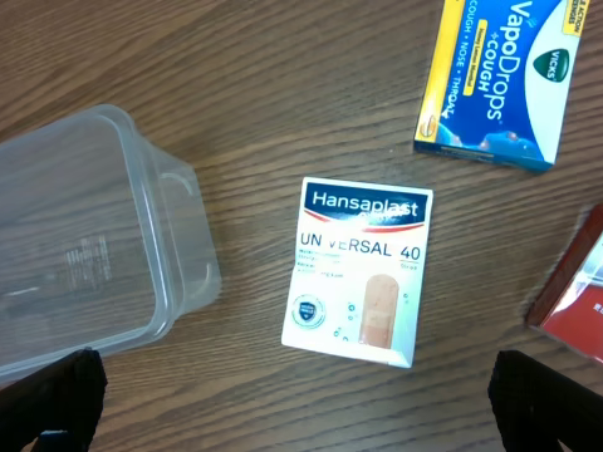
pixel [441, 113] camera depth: 0.254 meters.
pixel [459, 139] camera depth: 0.252 meters.
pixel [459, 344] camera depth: 0.266 meters.
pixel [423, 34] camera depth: 0.286 meters.
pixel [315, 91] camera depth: 0.299 meters.
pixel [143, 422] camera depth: 0.309 meters.
